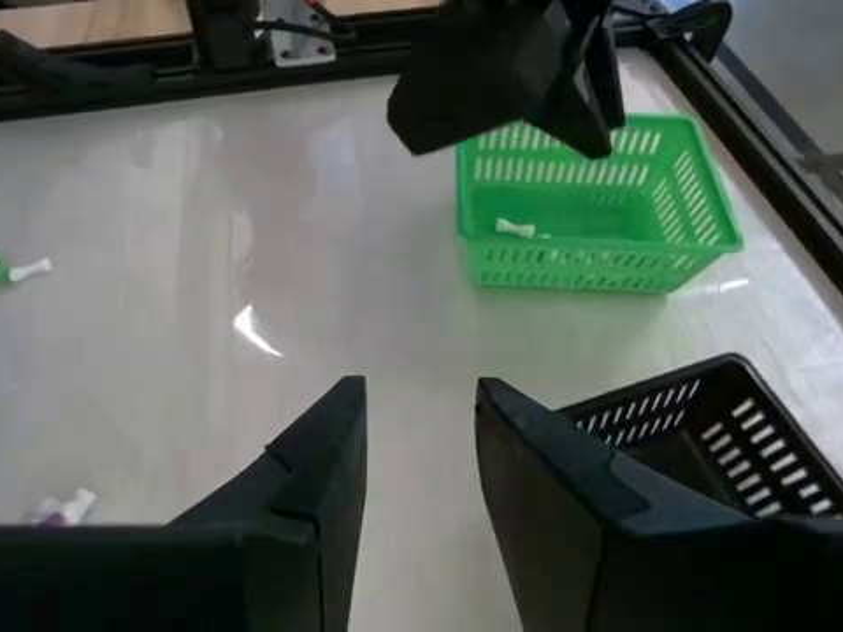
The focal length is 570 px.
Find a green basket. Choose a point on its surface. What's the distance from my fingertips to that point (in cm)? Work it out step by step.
Where the fingertips would meet: pixel (434, 408), depth ≈ 10.9 cm
Green basket: pixel (631, 216), depth ≈ 38.6 cm
Forward = object depth - fingertip depth = 38.6 - 10.9 = 27.7 cm
Right of the fingertips ≈ 16.0 cm
Down from the fingertips ≈ -8.3 cm
Distance = √(forward² + right² + down²) = √(27.7² + 16.0² + (-8.3)²) = 33.0 cm
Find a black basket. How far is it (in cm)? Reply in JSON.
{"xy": [701, 422], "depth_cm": 28.1}
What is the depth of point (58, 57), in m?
0.448
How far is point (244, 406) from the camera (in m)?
0.310
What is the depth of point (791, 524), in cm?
4.0
